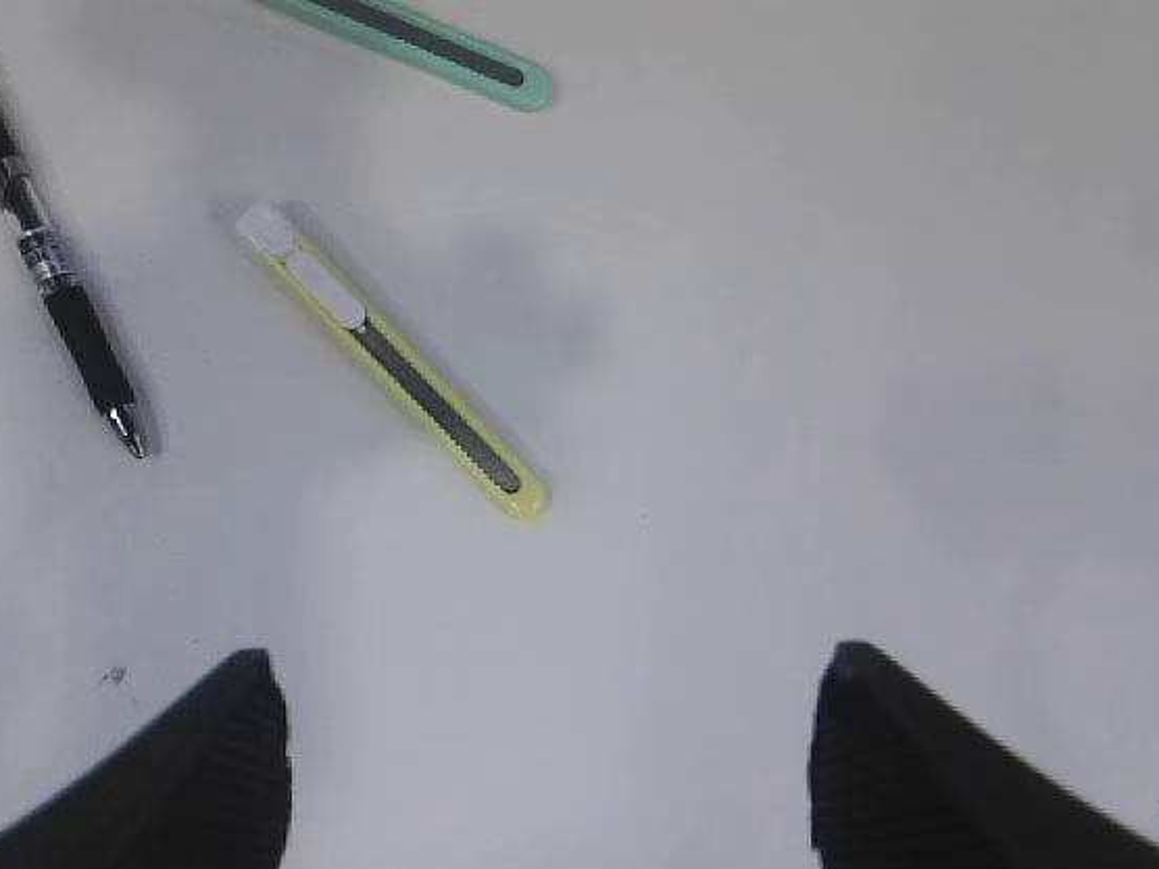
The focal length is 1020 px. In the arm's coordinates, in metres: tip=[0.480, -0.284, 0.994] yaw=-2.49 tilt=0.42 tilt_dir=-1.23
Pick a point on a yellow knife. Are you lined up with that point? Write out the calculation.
Yellow knife: pixel (399, 361)
Spot straight below the gripper: (448, 521)
Error right in the picture ≈ -0.015 m
Error up in the picture ≈ 0.051 m
Picture right, in the arm's axes = (cos(yaw), sin(yaw)) = (cos(-2.49), sin(-2.49)) = (-0.795, -0.606)
Picture up, in the arm's axes = (-sin(yaw), cos(yaw)) = (0.606, -0.795)
Move = error right × picture right + error up × picture up = -0.015 × (-0.795, -0.606) + 0.051 × (0.606, -0.795) = (0.043, -0.031) m
New position = tip + move = (0.480, -0.284) + (0.043, -0.031) = (0.523, -0.315) m
Length of the move = √(0.043² + (-0.031)²) = 0.053 m
Lined up (within 0.02 m)? 0.053 ≥ 0.02, so no
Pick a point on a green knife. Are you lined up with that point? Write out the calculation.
Green knife: pixel (428, 48)
Spot straight below the gripper: (448, 521)
Error right in the picture ≈ -0.005 m
Error up in the picture ≈ 0.151 m
Picture right, in the arm's axes = (cos(yaw), sin(yaw)) = (cos(-2.49), sin(-2.49)) = (-0.795, -0.606)
Picture up, in the arm's axes = (-sin(yaw), cos(yaw)) = (0.606, -0.795)
Move = error right × picture right + error up × picture up = -0.005 × (-0.795, -0.606) + 0.151 × (0.606, -0.795) = (0.095, -0.117) m
New position = tip + move = (0.480, -0.284) + (0.095, -0.117) = (0.575, -0.401) m
Length of the move = √(0.095² + (-0.117)²) = 0.151 m
Lined up (within 0.02 m)? 0.151 ≥ 0.02, so no
